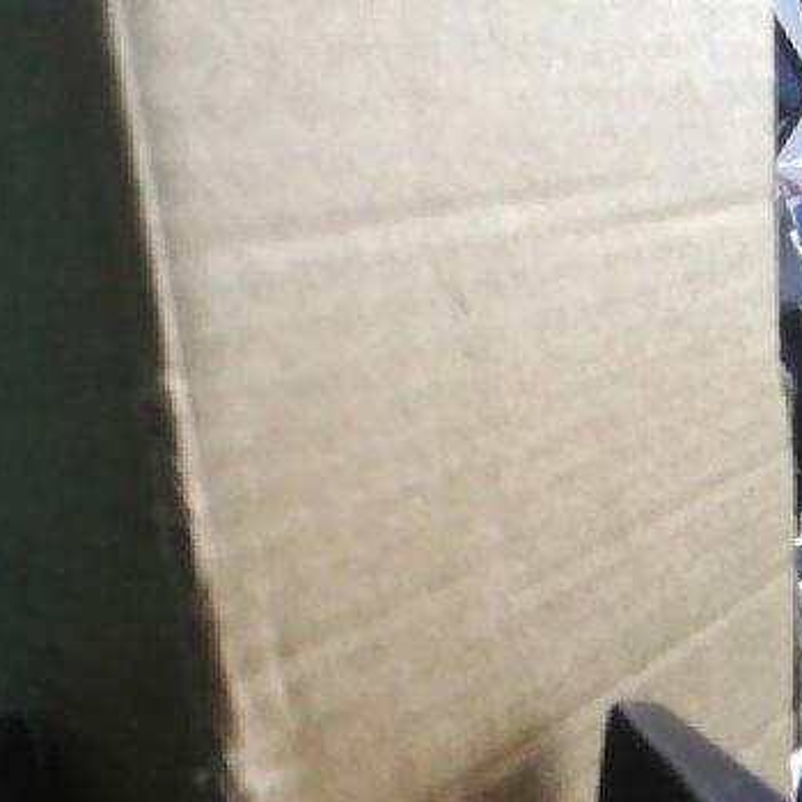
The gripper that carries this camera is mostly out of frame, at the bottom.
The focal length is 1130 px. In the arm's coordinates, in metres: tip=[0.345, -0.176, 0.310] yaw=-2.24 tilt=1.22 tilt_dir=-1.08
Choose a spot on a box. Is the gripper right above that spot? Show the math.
Box: pixel (278, 379)
Spot straight below the gripper: (326, 790)
Error right in the image ≈ -0.035 m
Error up in the image ≈ 0.018 m
Image right, in the arm's axes = (cos(yaw), sin(yaw)) = (cos(-2.24), sin(-2.24)) = (-0.620, -0.784)
Image up, in the arm's axes = (-sin(yaw), cos(yaw)) = (0.784, -0.620)
Move = error right × image right + error up × image up = -0.035 × (-0.620, -0.784) + 0.018 × (0.784, -0.620) = (0.036, 0.016) m
Goal = tip + move = (0.345, -0.176) + (0.036, 0.016) = (0.381, -0.160) m
Distance to move = √(0.036² + 0.016²) = 0.039 m
Lined up (within 0.02 m)? 0.039 ≥ 0.02, so no
